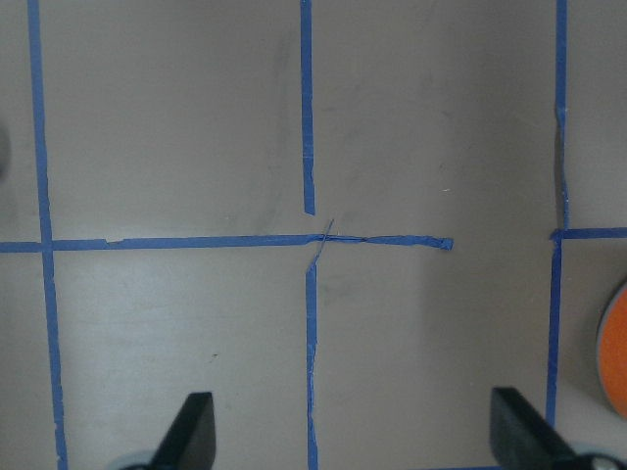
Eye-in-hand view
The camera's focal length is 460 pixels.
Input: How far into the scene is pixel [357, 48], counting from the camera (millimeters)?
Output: Roughly 417 mm.
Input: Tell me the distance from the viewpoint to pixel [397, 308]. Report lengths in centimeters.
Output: Depth: 44.3 cm.
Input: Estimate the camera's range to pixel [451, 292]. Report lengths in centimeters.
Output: Roughly 44.3 cm from the viewpoint.
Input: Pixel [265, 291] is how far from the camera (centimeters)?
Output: About 43.6 cm from the camera.
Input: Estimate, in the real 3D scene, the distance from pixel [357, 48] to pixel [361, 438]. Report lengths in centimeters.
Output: The distance is about 37.6 cm.
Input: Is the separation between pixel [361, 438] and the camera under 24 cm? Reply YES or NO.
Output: NO
